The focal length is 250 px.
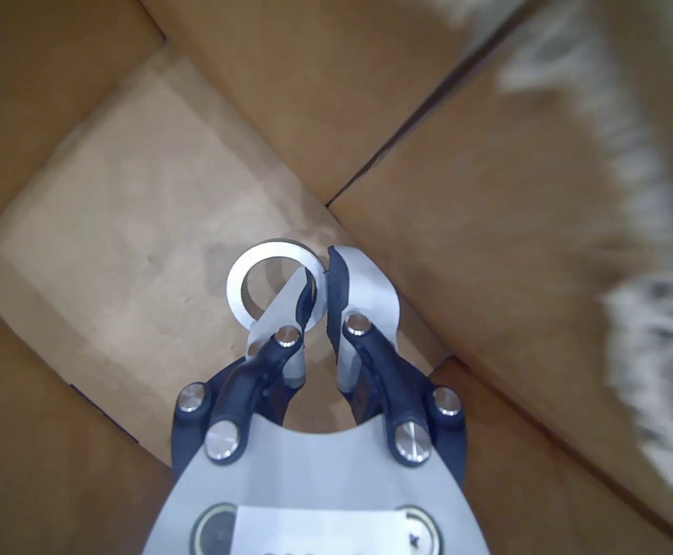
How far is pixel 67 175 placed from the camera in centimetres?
14.7

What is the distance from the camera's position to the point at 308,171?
0.399 ft

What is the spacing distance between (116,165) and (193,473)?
173 mm

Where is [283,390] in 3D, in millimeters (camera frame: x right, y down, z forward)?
(-14, 42, 84)

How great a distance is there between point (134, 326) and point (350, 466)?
0.170m

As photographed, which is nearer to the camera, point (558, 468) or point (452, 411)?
point (452, 411)

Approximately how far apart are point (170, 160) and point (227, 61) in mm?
87

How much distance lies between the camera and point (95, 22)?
0.344ft

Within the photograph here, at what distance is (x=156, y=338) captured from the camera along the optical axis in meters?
0.165

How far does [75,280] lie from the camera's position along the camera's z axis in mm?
156

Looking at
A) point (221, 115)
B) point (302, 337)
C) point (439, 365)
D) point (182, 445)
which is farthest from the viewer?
point (439, 365)

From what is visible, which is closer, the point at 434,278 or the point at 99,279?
the point at 434,278

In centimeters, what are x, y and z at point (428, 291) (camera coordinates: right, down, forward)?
(4.5, 1.1, 10.8)

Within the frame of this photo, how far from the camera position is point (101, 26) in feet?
0.356

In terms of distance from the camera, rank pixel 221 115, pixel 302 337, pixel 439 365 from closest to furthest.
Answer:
pixel 302 337
pixel 221 115
pixel 439 365

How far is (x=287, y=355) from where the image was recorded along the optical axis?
8.1 centimetres

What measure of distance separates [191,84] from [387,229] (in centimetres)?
15.0

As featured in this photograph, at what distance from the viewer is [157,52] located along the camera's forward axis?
0.142 metres

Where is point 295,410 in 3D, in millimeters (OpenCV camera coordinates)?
(-21, 105, 182)

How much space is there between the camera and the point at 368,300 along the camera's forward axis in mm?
97

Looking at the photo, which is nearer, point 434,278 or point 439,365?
point 434,278

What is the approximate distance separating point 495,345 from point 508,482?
0.258 ft

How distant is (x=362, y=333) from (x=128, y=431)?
20.5cm
